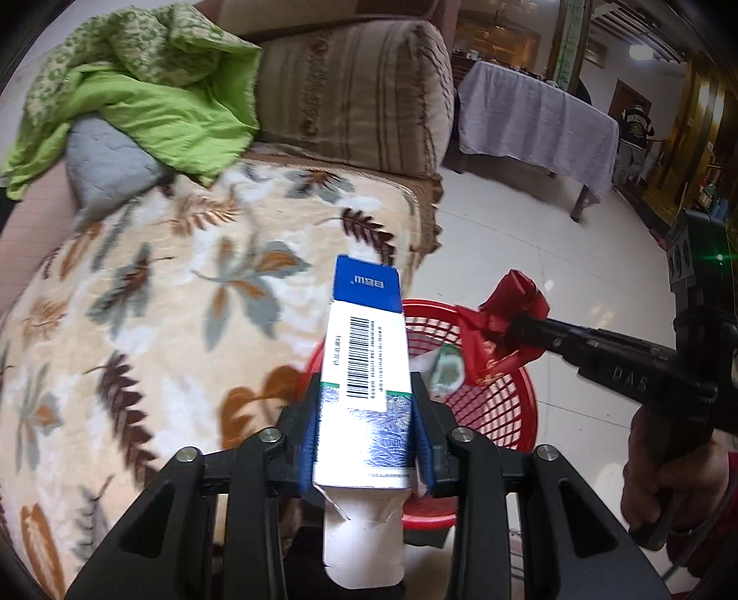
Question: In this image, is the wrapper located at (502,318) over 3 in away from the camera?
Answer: Yes

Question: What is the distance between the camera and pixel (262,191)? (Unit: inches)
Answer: 17.0

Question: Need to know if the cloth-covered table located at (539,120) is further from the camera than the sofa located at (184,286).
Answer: Yes

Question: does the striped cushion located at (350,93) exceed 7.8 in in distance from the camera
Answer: Yes

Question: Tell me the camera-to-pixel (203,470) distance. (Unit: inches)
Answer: 2.4

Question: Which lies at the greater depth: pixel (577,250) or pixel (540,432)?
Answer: pixel (577,250)

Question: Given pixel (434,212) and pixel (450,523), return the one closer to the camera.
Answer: pixel (450,523)

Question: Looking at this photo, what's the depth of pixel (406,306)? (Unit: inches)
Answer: 11.1

